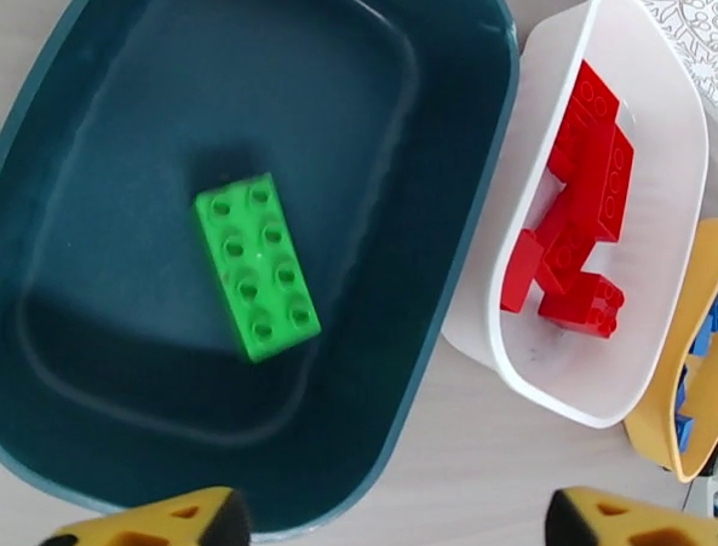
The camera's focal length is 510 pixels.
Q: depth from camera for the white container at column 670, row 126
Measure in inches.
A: 11.9 in
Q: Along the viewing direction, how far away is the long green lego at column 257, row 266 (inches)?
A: 7.3 in
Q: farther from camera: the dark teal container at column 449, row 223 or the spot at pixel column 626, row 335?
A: the spot at pixel column 626, row 335
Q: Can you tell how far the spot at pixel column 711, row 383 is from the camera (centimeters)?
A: 41.1 cm
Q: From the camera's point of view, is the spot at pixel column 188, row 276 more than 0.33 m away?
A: nope
